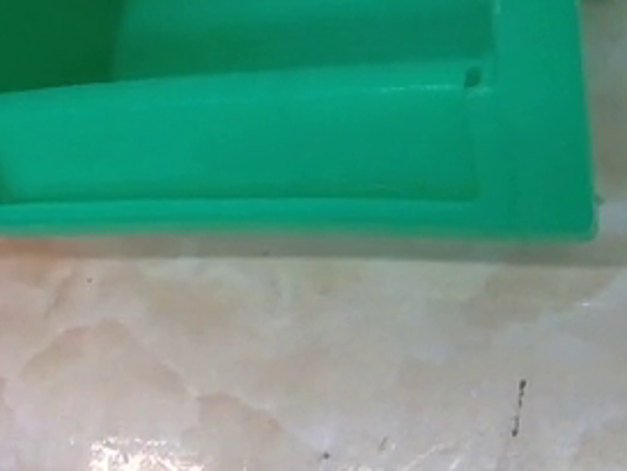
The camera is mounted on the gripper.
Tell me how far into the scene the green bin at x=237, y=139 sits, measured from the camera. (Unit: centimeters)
The depth is 14.0 cm.
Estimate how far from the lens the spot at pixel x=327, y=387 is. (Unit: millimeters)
It's about 168 mm away.
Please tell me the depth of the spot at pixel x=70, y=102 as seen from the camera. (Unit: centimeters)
It's about 14.8 cm away.
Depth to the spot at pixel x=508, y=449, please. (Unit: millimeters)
It's 152 mm away.
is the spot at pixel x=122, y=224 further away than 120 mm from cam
Yes
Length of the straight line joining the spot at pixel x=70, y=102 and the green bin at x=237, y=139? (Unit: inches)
Somewhere around 1.2 in.
